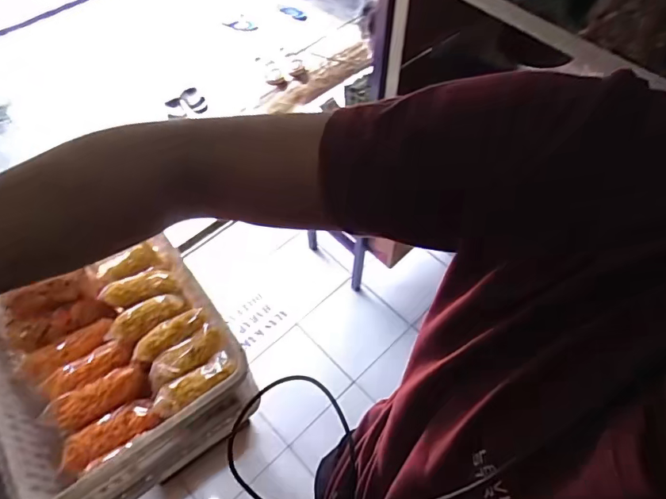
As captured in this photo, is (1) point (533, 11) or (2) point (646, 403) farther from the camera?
(1) point (533, 11)

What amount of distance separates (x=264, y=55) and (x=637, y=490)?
245.0cm

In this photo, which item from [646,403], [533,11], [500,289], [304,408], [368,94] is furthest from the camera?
[304,408]

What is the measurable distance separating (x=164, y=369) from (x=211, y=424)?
154mm

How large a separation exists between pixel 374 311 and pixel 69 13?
2.193 m

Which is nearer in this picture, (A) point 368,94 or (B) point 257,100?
(A) point 368,94

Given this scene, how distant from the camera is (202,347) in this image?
880 millimetres

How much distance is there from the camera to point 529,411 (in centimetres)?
24.5

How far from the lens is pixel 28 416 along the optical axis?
0.908 metres

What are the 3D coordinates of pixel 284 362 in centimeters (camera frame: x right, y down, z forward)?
(-16.9, 39.0, 158.8)

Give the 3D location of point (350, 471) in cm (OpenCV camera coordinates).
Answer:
(2.0, 26.6, 55.0)

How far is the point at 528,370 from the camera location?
24.6 cm

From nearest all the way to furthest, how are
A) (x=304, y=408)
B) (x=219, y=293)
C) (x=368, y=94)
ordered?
1. (x=368, y=94)
2. (x=304, y=408)
3. (x=219, y=293)

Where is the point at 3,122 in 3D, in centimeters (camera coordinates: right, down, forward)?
(-154.9, -59.6, 215.0)

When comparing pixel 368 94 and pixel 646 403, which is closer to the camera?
pixel 646 403

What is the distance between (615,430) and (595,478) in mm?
25

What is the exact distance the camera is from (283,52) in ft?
7.520

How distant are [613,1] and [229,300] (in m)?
1.411

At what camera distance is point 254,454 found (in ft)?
4.561

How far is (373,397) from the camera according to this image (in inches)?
59.43

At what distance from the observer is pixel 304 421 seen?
1.447 m

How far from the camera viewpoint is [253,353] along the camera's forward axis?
160.9cm

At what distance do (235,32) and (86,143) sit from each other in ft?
8.335
